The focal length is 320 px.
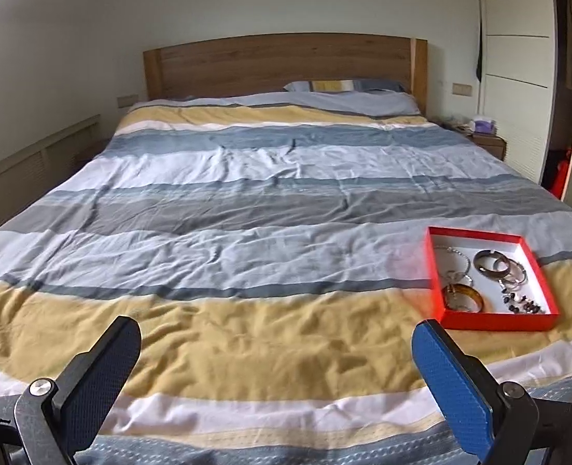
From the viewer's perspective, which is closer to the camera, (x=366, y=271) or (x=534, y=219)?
(x=366, y=271)

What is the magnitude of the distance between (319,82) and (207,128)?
830mm

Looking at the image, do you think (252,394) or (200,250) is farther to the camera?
(200,250)

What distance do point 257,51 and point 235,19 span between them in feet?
0.908

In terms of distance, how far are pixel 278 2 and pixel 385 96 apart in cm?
90.3

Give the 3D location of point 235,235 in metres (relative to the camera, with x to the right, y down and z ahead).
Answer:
(-0.097, 0.006, 0.607)

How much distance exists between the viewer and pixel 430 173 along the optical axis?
88.6 cm

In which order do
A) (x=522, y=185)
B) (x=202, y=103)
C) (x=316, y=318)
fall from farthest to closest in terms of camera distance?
(x=202, y=103)
(x=522, y=185)
(x=316, y=318)

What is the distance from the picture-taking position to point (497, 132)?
1.785m

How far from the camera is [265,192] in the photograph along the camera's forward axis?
0.776m

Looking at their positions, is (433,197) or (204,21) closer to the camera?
(433,197)

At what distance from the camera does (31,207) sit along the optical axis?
73.7 cm

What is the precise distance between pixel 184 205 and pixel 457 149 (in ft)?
3.359

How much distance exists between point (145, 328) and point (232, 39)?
1888 millimetres

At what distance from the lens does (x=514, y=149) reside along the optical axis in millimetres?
1619

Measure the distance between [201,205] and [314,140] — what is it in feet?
2.101

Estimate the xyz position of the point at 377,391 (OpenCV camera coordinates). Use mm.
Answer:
(103, 176, 315)

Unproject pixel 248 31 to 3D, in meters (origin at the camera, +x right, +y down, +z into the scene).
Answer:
(-0.232, -1.269, 1.727)

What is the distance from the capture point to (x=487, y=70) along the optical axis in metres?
1.741

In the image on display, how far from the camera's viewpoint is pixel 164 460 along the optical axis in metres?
0.216

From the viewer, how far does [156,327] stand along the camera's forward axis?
0.396 metres

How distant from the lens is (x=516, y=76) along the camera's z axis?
1.438m

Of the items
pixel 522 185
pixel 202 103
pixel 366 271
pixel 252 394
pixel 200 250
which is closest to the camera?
pixel 252 394
